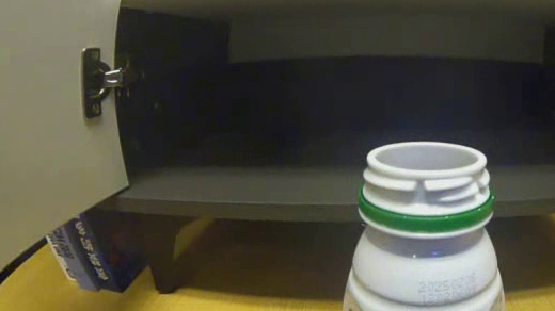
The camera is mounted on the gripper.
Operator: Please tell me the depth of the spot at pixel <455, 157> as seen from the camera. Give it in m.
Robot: 0.102 m
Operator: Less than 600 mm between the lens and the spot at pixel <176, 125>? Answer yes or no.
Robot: yes
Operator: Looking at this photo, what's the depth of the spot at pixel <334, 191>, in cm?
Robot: 24.1 cm
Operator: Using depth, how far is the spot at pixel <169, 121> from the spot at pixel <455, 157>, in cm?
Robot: 34.8 cm
